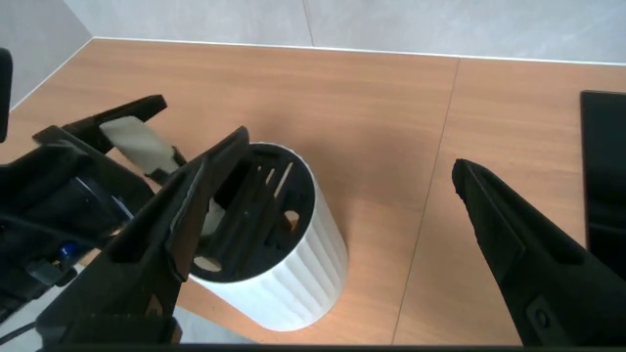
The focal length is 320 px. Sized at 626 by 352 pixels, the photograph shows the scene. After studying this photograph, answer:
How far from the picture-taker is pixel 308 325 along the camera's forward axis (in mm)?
418

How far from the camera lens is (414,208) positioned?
48.7 centimetres

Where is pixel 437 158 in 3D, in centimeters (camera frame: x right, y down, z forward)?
(20.7, -2.4, 52.6)

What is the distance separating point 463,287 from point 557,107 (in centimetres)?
35.9

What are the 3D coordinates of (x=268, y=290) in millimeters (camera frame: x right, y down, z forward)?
(-39, 106, 290)

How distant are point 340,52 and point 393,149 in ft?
1.01

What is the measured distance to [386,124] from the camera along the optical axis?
586mm

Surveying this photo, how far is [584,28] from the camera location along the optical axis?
52.0cm

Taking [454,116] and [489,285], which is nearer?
[489,285]

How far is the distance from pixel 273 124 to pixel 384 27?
29.5cm

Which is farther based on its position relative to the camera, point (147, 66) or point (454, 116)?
point (147, 66)

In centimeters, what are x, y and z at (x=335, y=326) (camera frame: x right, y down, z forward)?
(3.2, 19.8, 41.6)

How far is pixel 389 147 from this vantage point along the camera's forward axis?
55.7cm

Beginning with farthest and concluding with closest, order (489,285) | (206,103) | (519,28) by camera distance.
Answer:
(206,103)
(519,28)
(489,285)

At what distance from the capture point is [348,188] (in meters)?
0.53

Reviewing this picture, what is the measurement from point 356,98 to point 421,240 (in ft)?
1.03

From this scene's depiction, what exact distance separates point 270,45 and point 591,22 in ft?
2.04

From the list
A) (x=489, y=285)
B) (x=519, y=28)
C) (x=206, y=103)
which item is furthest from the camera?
(x=206, y=103)

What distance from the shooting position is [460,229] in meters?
0.46

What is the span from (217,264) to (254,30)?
0.66 m

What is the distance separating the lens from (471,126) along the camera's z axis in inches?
21.57

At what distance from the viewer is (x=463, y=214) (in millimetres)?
466

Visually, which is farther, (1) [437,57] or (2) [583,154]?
(1) [437,57]
